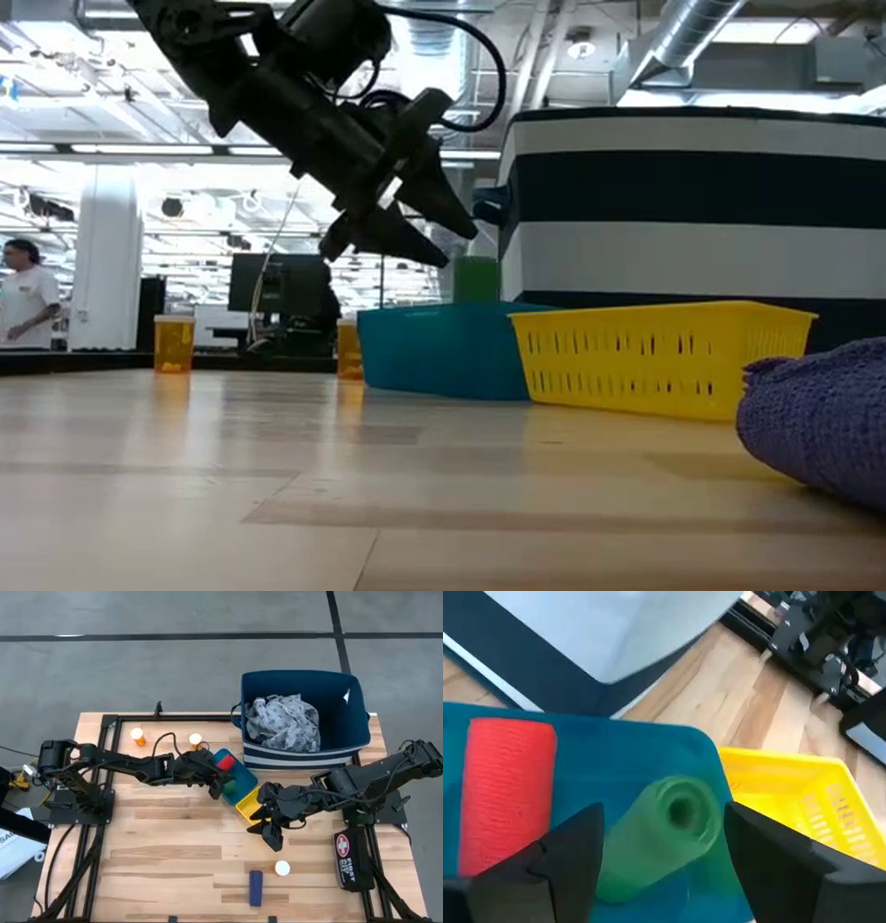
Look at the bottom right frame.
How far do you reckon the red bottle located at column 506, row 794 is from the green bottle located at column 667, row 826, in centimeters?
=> 8.0 cm
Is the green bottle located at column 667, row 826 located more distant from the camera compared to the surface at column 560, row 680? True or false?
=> false
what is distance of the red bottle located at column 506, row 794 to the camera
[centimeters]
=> 14.0 cm
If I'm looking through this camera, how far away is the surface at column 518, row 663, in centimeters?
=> 19.5 cm
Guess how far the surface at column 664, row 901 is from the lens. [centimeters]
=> 21.0 cm
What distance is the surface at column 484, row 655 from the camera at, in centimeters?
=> 20.9 cm
